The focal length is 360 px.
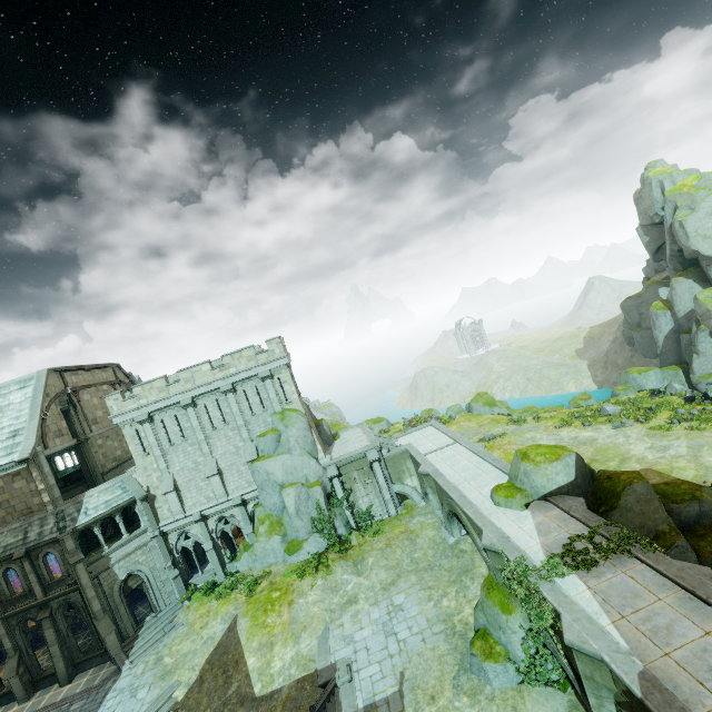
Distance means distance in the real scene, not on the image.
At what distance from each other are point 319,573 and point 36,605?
60.1ft

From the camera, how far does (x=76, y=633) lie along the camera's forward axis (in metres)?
27.2

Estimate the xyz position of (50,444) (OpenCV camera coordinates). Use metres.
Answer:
(-22.17, 6.42, 25.84)

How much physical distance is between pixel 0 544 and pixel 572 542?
1322 inches

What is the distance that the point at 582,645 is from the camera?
10023 millimetres

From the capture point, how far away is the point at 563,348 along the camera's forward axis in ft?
244

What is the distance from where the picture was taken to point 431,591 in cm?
2047

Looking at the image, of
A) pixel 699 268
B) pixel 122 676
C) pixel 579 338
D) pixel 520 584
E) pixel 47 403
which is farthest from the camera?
pixel 579 338

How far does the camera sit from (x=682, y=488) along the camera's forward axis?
1684 centimetres

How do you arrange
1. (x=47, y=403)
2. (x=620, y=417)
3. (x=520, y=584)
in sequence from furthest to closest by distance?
(x=620, y=417) → (x=47, y=403) → (x=520, y=584)

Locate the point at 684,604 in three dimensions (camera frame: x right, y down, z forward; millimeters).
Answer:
(9566, 7235, 10359)

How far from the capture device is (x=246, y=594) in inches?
968

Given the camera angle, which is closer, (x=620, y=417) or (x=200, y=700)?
(x=200, y=700)

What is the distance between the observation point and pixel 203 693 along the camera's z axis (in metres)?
19.4

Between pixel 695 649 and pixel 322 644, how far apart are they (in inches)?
663

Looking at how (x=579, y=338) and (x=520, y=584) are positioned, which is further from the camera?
(x=579, y=338)

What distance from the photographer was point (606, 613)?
1088 centimetres

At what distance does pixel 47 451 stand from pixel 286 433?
54.2ft

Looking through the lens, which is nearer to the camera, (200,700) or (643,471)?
(200,700)

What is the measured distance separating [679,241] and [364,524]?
1575 inches

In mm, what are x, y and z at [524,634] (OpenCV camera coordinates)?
(6584, 10886, 13906)

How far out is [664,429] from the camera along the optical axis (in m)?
28.0

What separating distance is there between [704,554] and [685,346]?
29712 mm
